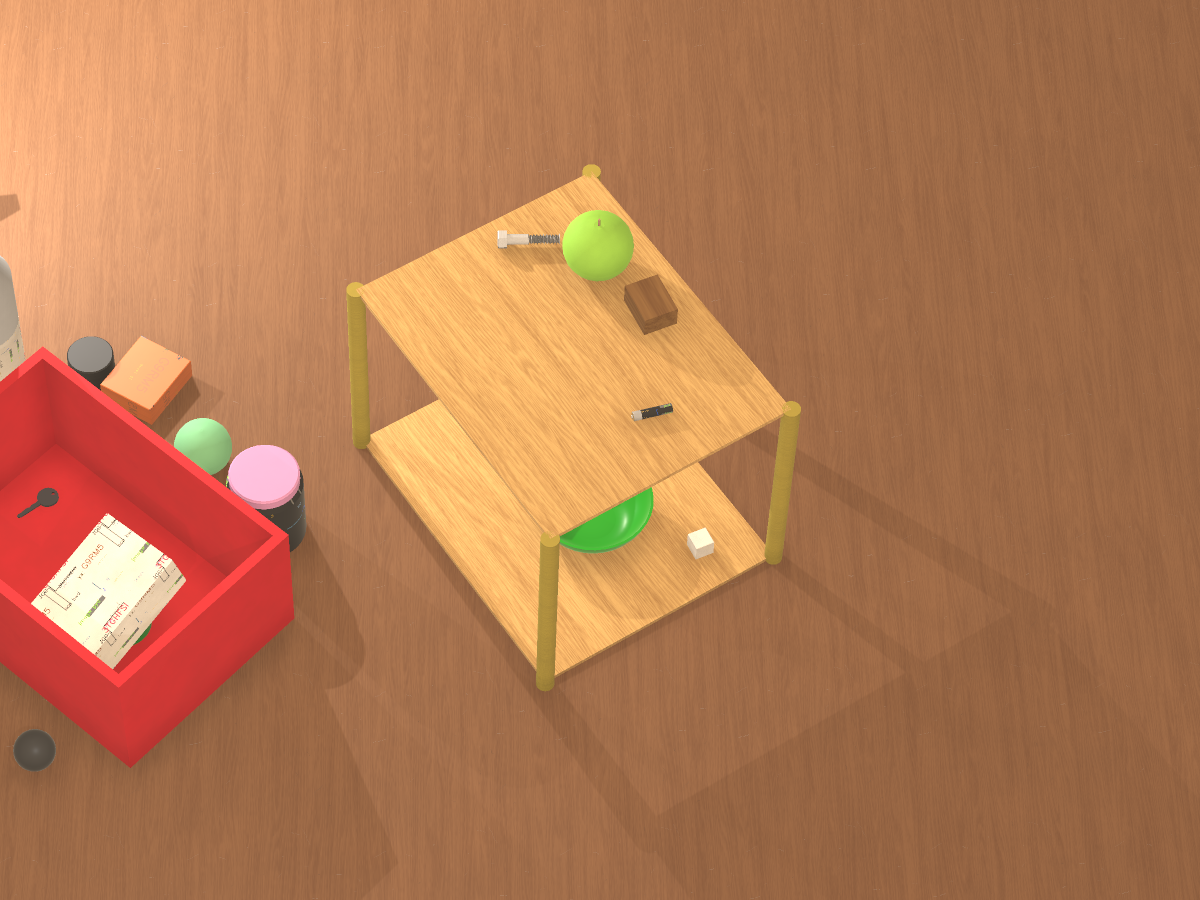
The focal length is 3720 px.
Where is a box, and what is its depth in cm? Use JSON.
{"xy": [110, 590], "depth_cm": 409.2}
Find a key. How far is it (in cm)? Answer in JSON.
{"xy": [42, 500], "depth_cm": 426.1}
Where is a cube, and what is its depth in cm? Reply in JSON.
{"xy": [700, 543], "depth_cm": 422.7}
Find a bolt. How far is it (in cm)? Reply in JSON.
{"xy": [524, 239], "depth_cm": 411.6}
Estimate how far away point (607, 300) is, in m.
4.089
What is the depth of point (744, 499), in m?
4.297
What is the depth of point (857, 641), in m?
4.192
